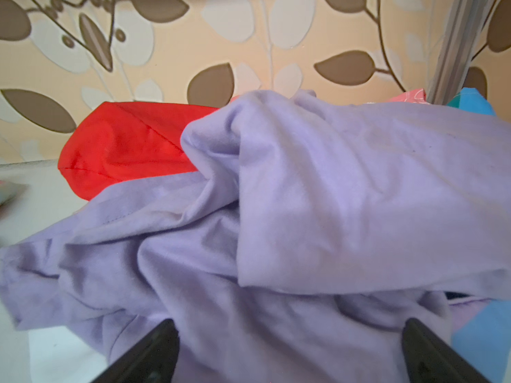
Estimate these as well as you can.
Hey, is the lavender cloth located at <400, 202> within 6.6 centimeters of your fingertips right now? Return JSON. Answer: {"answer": false}
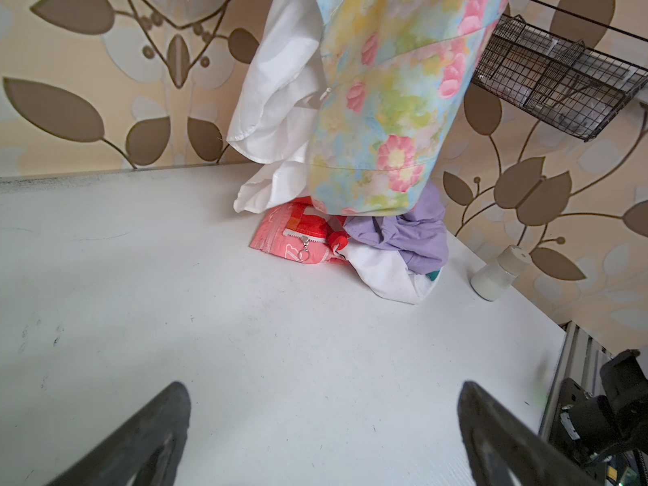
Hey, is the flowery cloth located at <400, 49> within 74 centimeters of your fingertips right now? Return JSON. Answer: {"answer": true}
